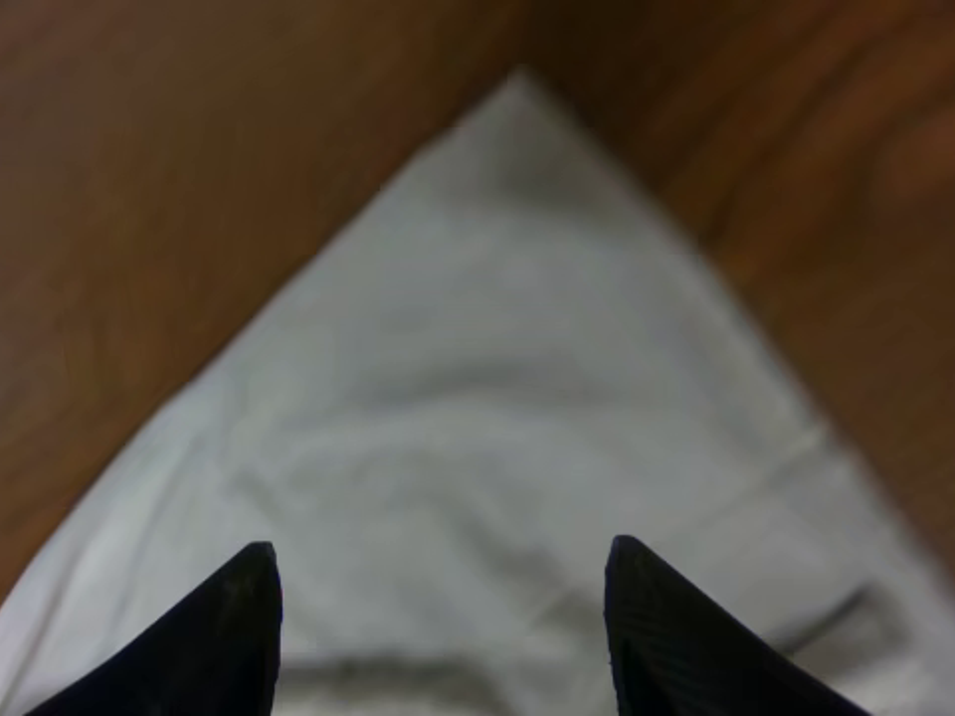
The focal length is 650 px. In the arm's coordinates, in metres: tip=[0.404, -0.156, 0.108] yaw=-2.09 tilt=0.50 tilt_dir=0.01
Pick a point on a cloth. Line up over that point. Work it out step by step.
Cloth: at (498, 396)
Spot straight below the gripper: (536, 464)
Error right in the picture ≈ -0.012 m
Error up in the picture ≈ 0.022 m
Picture right, in the arm's axes = (cos(yaw), sin(yaw)) = (cos(-2.09), sin(-2.09)) = (-0.496, -0.868)
Picture up, in the arm's axes = (-sin(yaw), cos(yaw)) = (0.868, -0.496)
Move = error right × picture right + error up × picture up = -0.012 × (-0.496, -0.868) + 0.022 × (0.868, -0.496) = (0.025, 0.000) m
Goal = tip + move = (0.404, -0.156) + (0.025, 0.000) = (0.429, -0.156) m
Distance to move = √(0.025² + 0.000²) = 0.025 m
Already lined up (within 0.02 m)? 0.025 ≥ 0.02, so no
